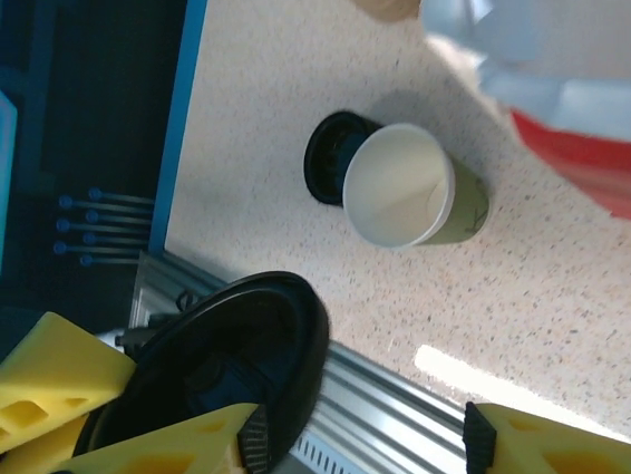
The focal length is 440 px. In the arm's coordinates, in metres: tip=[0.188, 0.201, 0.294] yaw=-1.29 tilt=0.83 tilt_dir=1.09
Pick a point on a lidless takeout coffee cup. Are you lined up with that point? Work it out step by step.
Lidless takeout coffee cup: at (400, 185)
Going straight down, the gripper lands at: (607, 331)
Error right in the image ~ -0.141 m
Error up in the image ~ 0.121 m
Image right, in the arm's axes = (cos(yaw), sin(yaw)) = (cos(-1.29), sin(-1.29)) = (0.277, -0.961)
Image up, in the arm's axes = (-sin(yaw), cos(yaw)) = (0.961, 0.277)
Move = error right * image right + error up * image up = -0.141 * (0.277, -0.961) + 0.121 * (0.961, 0.277) = (0.077, 0.169) m
Goal = tip + move = (0.188, 0.201) + (0.077, 0.169) = (0.265, 0.370) m
Length of the move = sqrt(0.077**2 + 0.169**2) = 0.186 m
Lined up (within 0.02 m)? 0.186 >= 0.02, so no
